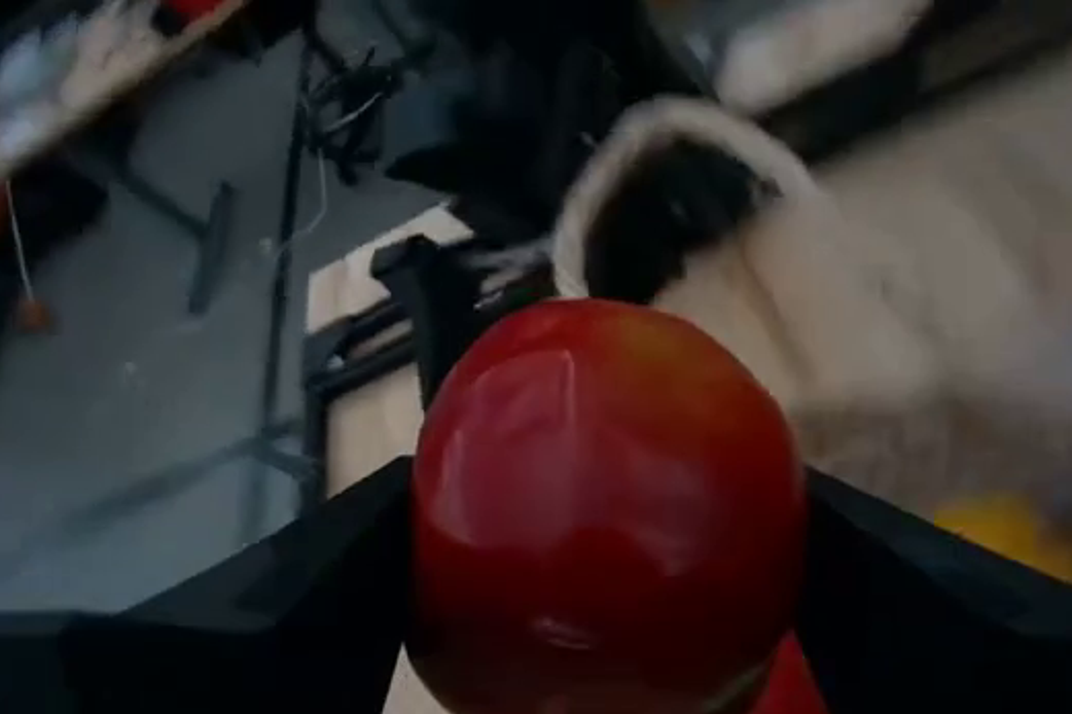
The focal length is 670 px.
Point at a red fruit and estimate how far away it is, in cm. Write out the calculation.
Position in the image: (610, 482)
Opposite edges: (415, 516), (804, 525)
Apparent size = sqrt((804 - 415)**2 + (525 - 516)**2) = 389 px
Real size ~ 5.0 cm
Depth = focal length * real size / apparent size = 670 * 5.0 / 389 = 8.6 cm
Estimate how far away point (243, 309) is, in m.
2.519
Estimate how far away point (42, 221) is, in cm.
344.9
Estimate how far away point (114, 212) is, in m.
3.545
